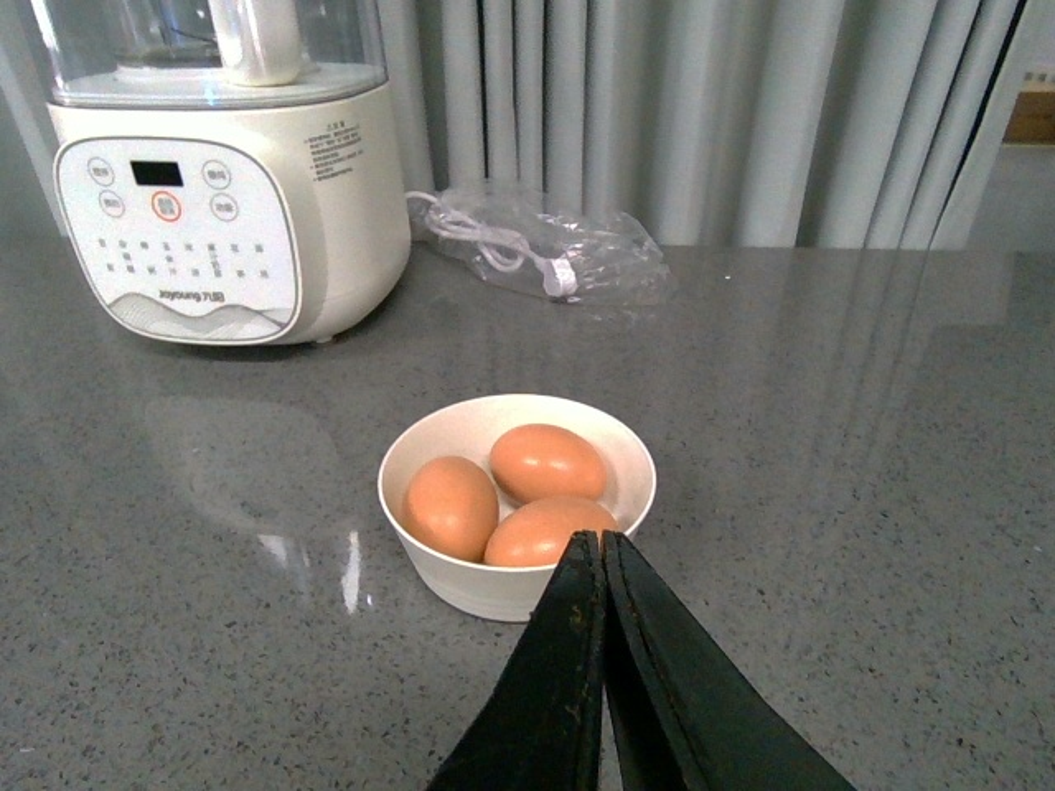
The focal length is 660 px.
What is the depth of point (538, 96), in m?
0.60
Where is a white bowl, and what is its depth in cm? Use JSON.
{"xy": [464, 429], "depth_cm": 32.6}
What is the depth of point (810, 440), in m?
0.39
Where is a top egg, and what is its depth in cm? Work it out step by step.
Position in the image: (539, 460)
Endpoints: (490, 464), (600, 459)
Size in pixels = √((600 - 490)² + (464 - 459)²) = 110 px
Actual size ≈ 5.3 cm
Depth = focal length · actual size / size in pixels = 660 · 5.3 / 110 = 31.8 cm
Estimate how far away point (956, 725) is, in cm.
23.4
